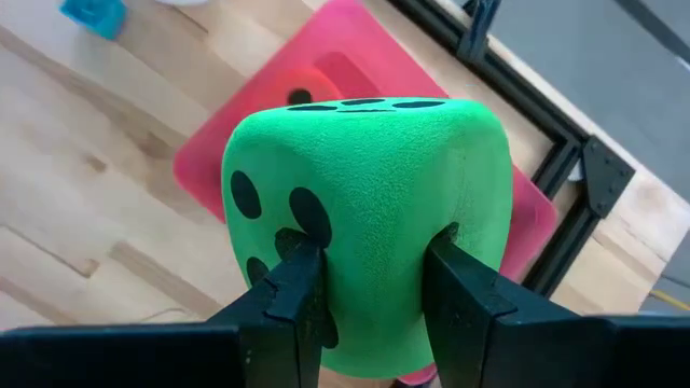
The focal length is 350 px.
How far from the camera would you say the surface at [29, 78] is? [inches] Use a full sentence.
Answer: In this image, the depth of the surface at [29, 78] is roughly 11.4 inches.
What's the range from the camera to the surface at [465, 230]? [inches] Use a full sentence.
Answer: The range from the camera to the surface at [465, 230] is 4.2 inches.
How far is the surface at [472, 223] from me, looking through this camera? [inches] Use a full sentence.
Answer: The camera's distance to the surface at [472, 223] comes out to 4.3 inches.
